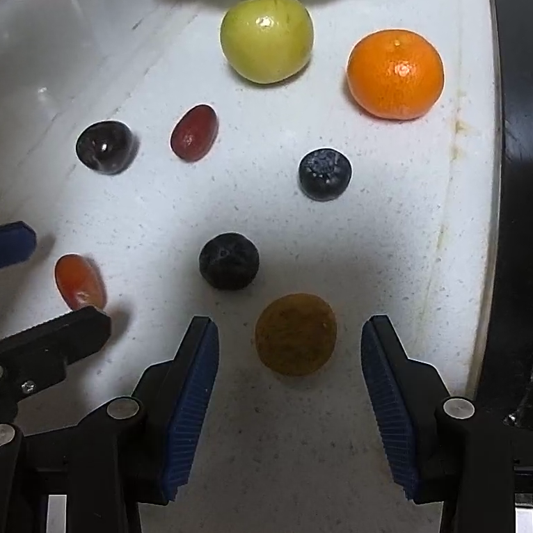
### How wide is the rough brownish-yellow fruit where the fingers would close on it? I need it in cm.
2.7 centimeters

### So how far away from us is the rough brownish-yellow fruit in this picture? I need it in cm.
12.9 centimeters

